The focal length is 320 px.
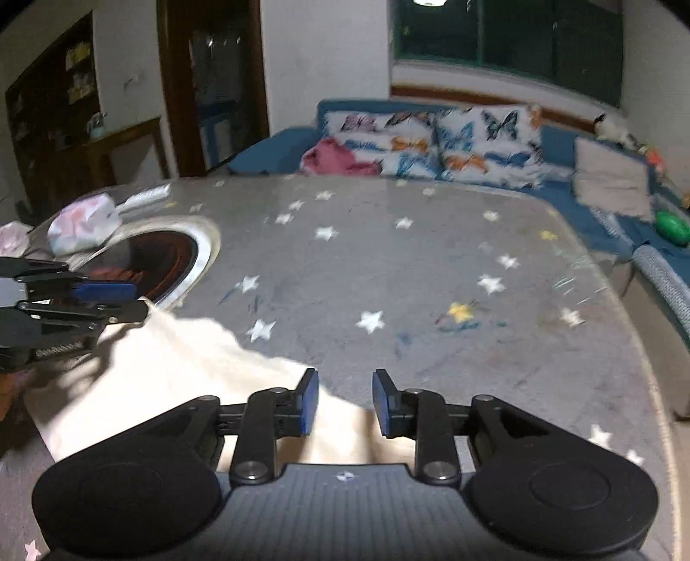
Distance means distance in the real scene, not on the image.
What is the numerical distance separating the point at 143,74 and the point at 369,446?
2.83m

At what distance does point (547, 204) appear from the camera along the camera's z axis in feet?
1.50

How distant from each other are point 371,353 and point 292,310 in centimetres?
8.0

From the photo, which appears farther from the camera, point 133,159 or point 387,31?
point 133,159

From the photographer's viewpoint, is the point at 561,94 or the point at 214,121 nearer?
the point at 561,94

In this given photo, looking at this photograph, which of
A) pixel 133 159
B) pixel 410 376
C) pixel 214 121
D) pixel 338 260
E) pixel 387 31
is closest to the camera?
pixel 410 376

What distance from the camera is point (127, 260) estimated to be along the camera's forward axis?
1.191 ft

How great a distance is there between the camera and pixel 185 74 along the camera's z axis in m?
1.81

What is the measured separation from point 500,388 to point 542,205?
0.41 metres

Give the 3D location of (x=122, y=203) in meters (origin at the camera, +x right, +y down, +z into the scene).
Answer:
(-0.439, -0.187, 0.499)

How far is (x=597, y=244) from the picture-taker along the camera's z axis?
107.9 cm

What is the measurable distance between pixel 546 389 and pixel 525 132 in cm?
174.4

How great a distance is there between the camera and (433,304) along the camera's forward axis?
10.58 inches

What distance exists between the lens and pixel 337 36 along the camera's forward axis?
143.4 centimetres

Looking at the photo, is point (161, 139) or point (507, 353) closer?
point (507, 353)

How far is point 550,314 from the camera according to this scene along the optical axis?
9.85 inches

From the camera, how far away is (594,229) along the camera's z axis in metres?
1.12

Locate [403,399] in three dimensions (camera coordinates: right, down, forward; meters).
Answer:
(0.019, 0.033, 0.099)

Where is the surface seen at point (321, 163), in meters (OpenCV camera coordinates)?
(-0.111, -0.621, 1.383)

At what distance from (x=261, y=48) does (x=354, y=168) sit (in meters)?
1.15

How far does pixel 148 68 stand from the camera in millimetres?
1618

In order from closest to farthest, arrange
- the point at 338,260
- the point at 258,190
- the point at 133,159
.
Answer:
the point at 338,260, the point at 258,190, the point at 133,159

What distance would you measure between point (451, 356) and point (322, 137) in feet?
5.67
